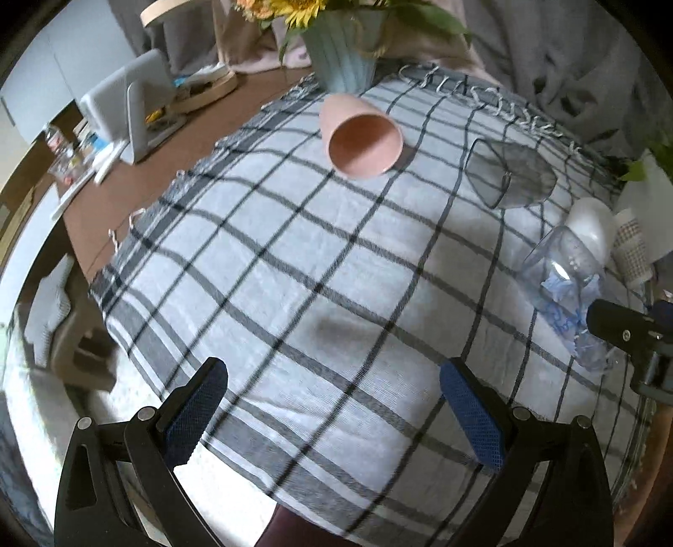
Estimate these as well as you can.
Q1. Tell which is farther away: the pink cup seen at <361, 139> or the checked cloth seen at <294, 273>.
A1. The pink cup.

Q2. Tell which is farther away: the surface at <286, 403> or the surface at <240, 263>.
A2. The surface at <240, 263>.

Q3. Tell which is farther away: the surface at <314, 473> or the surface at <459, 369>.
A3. The surface at <314, 473>.

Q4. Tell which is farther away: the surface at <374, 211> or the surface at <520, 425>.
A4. The surface at <374, 211>.

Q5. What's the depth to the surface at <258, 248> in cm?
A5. ~21.6cm.

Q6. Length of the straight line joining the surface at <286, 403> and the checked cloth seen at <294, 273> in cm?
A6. ~9.9cm.

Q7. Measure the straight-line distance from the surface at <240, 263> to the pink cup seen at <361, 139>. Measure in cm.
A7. ~18.4cm.

